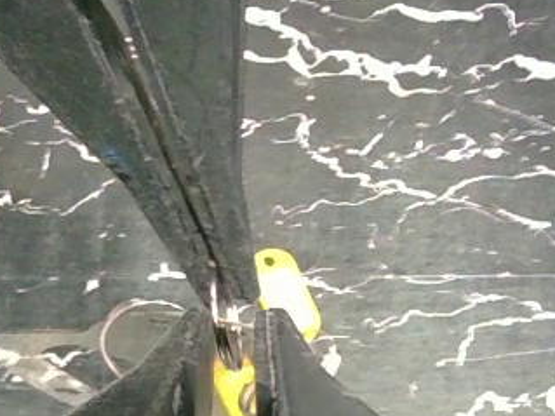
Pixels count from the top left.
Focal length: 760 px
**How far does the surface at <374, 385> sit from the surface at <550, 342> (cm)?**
Roughly 9.1 cm in a straight line.

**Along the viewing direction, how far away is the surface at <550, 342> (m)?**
Depth: 0.363 m.

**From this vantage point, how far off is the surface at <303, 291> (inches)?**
Looks like 14.1 in.

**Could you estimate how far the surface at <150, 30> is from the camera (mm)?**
Estimated at 118 mm.

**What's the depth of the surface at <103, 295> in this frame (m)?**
Approximately 0.345 m.

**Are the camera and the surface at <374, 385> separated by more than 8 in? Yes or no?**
yes

